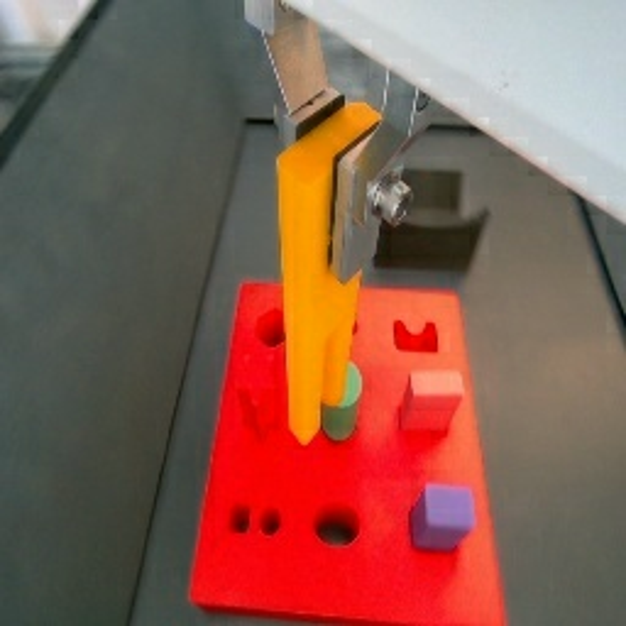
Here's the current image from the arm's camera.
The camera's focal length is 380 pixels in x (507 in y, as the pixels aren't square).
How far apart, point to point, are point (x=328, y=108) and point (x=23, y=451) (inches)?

12.0 in.

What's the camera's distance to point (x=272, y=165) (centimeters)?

58.2 cm.

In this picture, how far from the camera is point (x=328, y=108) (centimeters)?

13.2 cm.

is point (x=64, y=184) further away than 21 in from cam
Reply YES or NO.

NO.

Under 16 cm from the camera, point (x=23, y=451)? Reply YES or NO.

NO.

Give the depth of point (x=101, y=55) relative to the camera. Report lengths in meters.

0.438 m.

